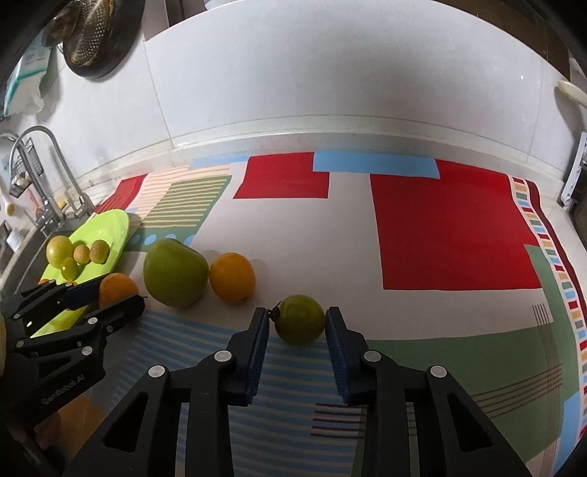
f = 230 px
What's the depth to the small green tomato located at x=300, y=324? 10.8 cm
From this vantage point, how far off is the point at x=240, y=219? 21.9 cm
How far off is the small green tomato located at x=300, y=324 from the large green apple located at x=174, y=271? 8.5 cm
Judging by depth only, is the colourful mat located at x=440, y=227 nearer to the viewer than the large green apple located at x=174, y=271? no
